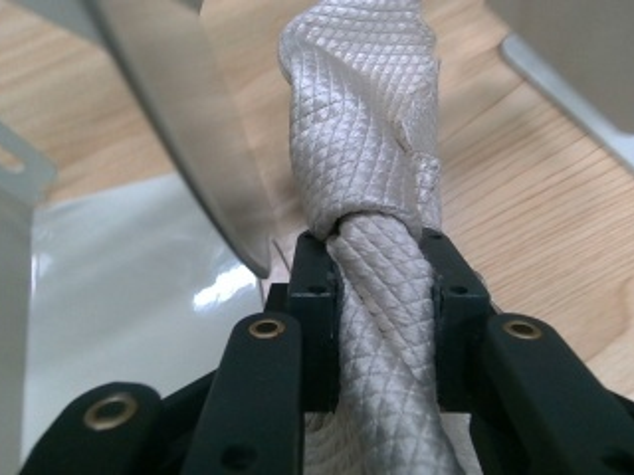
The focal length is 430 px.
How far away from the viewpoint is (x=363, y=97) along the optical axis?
115 mm

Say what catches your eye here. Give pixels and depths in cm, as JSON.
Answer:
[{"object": "rolled white cloth", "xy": [373, 196], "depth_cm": 9.5}]

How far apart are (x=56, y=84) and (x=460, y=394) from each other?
8.28 inches

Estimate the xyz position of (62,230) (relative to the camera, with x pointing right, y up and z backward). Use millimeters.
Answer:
(-98, 3, -167)

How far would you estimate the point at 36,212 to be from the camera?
0.560ft

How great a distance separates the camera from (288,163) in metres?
0.169

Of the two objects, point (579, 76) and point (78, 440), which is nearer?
point (78, 440)

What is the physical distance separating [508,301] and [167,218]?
0.414 ft

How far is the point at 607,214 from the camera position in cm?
15.0

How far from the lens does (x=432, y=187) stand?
116 millimetres

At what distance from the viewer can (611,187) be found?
153 mm

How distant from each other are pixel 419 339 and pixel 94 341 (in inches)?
4.75

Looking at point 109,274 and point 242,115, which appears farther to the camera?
point 242,115

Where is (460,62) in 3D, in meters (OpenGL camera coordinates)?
(0.061, 0.074, -0.180)

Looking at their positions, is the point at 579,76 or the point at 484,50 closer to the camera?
the point at 579,76

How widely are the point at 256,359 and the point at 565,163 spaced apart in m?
0.146

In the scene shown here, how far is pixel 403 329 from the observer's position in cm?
7.9

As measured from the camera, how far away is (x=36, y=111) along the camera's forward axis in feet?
0.625
